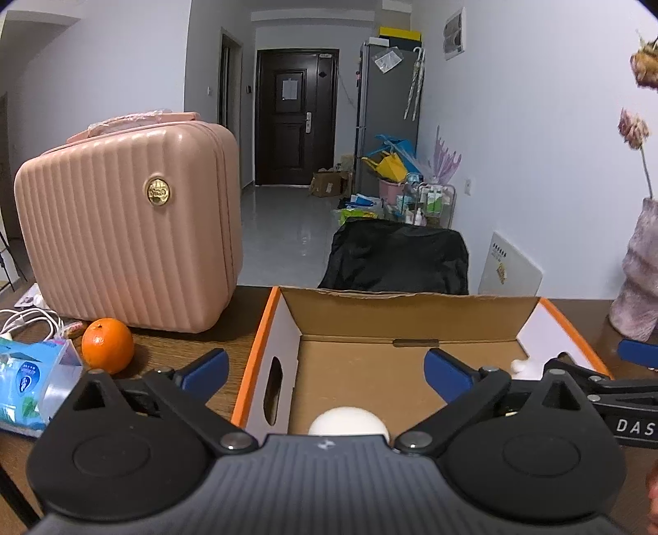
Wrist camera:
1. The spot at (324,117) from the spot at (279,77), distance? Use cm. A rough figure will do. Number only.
91
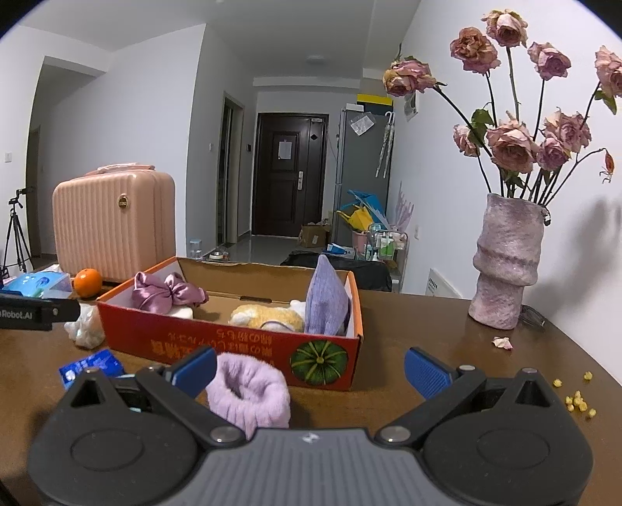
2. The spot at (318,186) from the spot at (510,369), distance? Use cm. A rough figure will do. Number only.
456
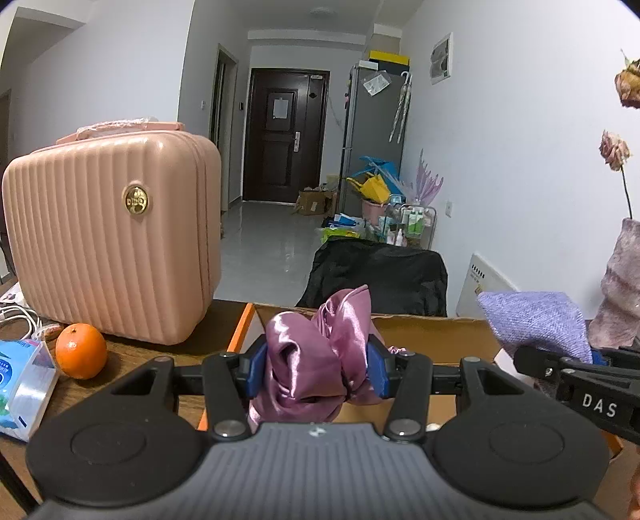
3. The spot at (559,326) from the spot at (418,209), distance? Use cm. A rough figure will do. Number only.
171
